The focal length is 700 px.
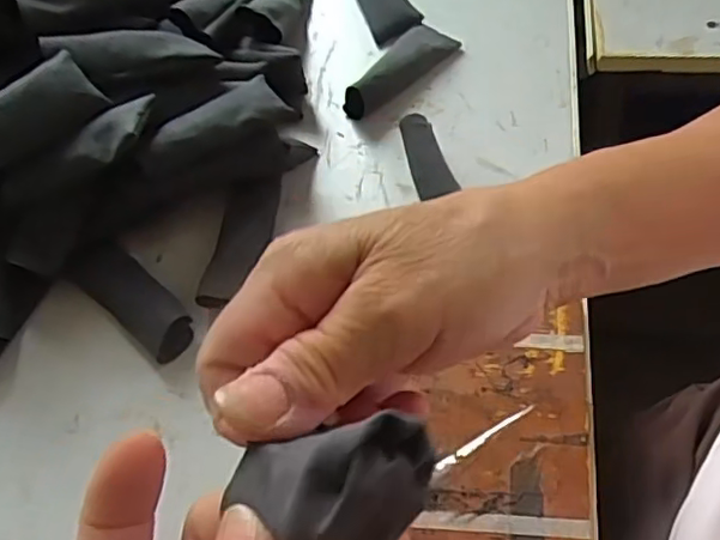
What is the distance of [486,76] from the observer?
53.5 centimetres

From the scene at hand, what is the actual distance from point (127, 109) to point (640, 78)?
0.383 metres

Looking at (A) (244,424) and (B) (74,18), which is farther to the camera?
(B) (74,18)

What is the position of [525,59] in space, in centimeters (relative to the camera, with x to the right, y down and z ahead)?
(13.3, -16.9, 54.0)

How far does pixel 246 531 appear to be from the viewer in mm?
155

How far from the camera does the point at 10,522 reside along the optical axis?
43.7 cm

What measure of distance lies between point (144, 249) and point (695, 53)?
0.436 m

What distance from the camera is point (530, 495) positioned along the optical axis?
37.7cm

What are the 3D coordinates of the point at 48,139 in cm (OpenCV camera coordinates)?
(-18.8, -8.1, 45.3)

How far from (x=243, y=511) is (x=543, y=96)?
0.439 m

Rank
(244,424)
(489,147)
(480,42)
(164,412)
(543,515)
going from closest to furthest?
(244,424) → (543,515) → (164,412) → (489,147) → (480,42)

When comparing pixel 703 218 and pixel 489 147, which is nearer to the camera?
pixel 703 218

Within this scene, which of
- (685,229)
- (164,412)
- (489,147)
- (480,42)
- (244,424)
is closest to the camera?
(244,424)

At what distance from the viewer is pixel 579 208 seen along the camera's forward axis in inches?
8.09

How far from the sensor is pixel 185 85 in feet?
1.573

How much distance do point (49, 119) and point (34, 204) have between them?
0.057 metres

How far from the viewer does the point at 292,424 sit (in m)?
0.181

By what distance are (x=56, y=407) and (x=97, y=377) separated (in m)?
0.028

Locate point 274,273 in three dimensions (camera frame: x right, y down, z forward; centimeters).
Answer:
(-2.2, 0.1, 19.5)

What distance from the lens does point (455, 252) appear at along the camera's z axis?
0.616ft

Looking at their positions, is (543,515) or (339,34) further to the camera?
(339,34)

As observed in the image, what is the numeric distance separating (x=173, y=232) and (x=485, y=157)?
228 mm

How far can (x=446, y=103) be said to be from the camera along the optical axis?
1.741 feet
